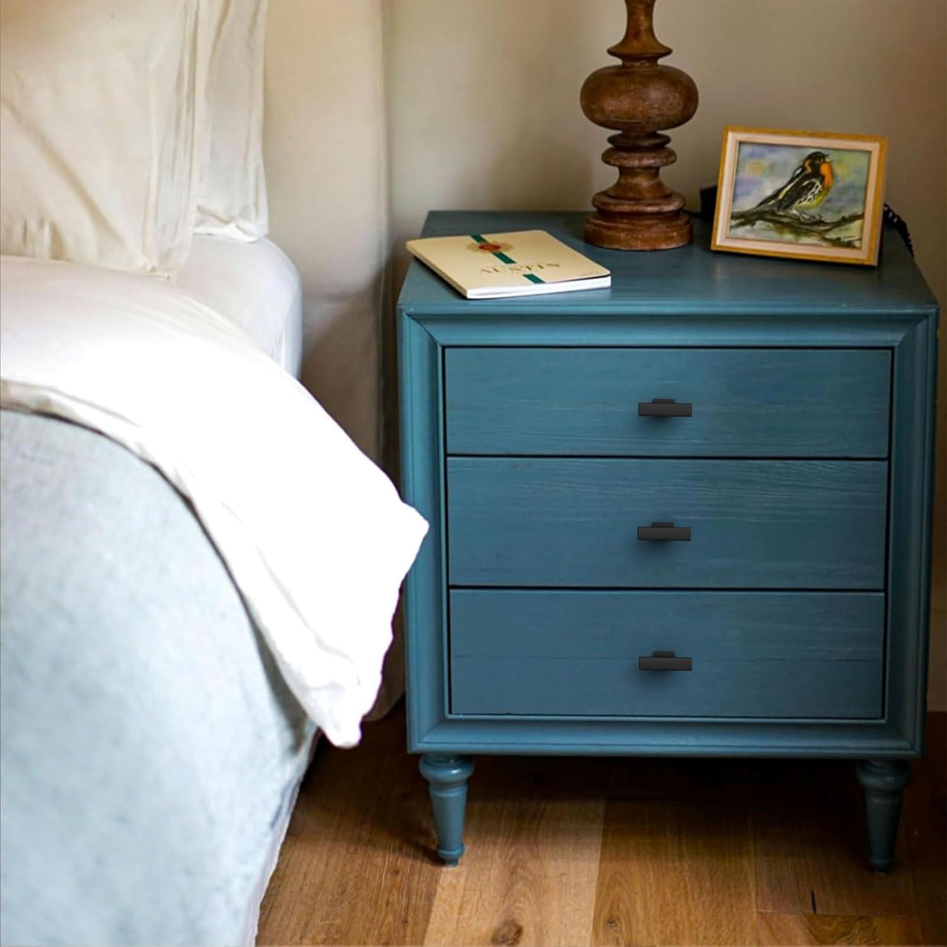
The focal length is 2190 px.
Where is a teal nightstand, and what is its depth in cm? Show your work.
Position in the image: (668, 515)
Endpoints: (408, 591), (929, 439)
Size in the image = √((929 - 408)² + (591 - 439)²) = 543 px
True size ≈ 51.7 cm
Depth = focal length · true size / size in the image = 2190 · 51.7 / 543 = 208.5 cm
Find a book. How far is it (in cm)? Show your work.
Position in the image: (509, 264)
Endpoints: (409, 249), (610, 274)
Size in the image = √((610 - 409)² + (274 - 249)²) = 203 px
True size ≈ 19.5 cm
Depth = focal length · true size / size in the image = 2190 · 19.5 / 203 = 210.4 cm
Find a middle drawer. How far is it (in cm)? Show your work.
Position in the image: (685, 495)
Endpoints: (451, 522), (882, 526)
Size in the image = √((882 - 451)² + (526 - 522)²) = 431 px
True size ≈ 41.1 cm
Depth = focal length · true size / size in the image = 2190 · 41.1 / 431 = 208.8 cm
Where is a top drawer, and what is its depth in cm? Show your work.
Position in the image: (684, 375)
Endpoints: (449, 401), (884, 401)
Size in the image = 884 - 449 = 435 px
True size ≈ 40.7 cm
Depth = focal length · true size / size in the image = 2190 · 40.7 / 435 = 204.9 cm
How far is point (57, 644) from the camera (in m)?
1.56
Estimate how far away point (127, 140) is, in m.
2.01
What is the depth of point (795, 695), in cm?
212.9
